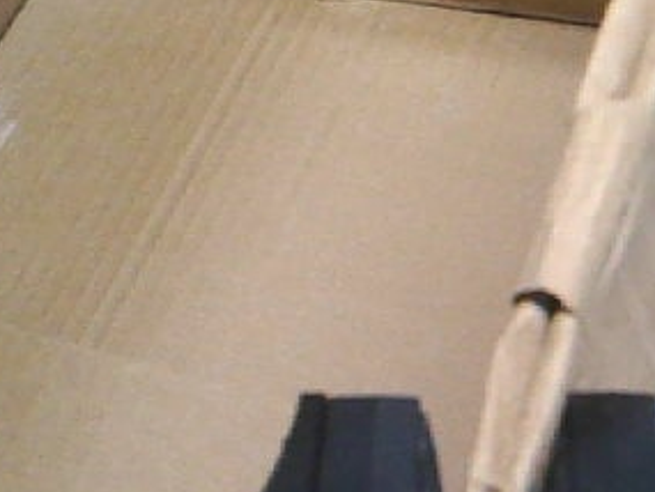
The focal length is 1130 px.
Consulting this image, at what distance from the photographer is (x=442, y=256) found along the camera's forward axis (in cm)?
33.0

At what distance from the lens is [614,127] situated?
0.333ft

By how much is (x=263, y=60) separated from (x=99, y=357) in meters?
0.110

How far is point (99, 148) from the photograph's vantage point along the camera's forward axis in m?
0.388

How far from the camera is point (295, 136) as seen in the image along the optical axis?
1.199 ft

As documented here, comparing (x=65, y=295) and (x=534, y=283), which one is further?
(x=65, y=295)

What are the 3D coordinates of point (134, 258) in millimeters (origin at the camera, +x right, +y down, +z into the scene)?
(-59, 3, 363)

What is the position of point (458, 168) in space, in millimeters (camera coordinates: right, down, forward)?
(39, -23, 342)

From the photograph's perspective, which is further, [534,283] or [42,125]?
[42,125]

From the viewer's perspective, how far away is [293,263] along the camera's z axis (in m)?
0.344

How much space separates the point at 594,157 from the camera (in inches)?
4.00

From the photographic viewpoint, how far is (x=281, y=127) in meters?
0.369

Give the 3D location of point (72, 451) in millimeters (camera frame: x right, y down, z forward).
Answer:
(-70, 57, 338)

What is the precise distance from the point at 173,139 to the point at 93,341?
0.071m

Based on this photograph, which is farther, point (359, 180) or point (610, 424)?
point (359, 180)

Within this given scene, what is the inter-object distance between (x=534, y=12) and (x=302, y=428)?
0.276 m

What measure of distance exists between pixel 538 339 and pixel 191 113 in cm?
29.6

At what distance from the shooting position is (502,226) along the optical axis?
329mm

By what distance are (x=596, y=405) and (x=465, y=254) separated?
229 millimetres

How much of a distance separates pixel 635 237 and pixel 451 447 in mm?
199

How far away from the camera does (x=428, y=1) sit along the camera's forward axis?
1.220 feet
